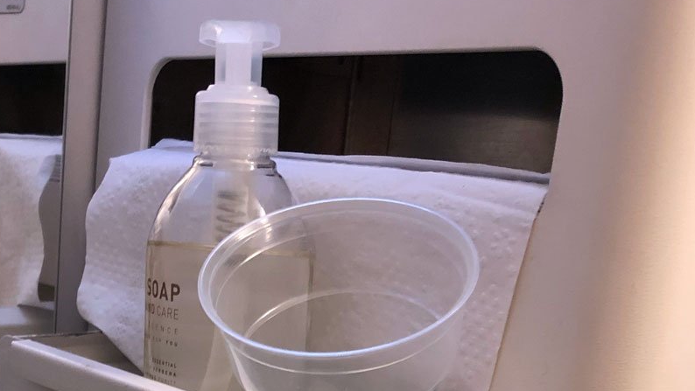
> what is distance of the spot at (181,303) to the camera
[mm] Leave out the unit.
399
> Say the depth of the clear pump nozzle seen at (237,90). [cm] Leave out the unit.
39.8
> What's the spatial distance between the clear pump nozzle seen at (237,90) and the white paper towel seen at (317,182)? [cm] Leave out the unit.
5.5
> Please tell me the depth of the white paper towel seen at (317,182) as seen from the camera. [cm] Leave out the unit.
42.7
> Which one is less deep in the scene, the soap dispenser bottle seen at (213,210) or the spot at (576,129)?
spot at (576,129)
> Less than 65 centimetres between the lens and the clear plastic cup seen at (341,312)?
Yep.
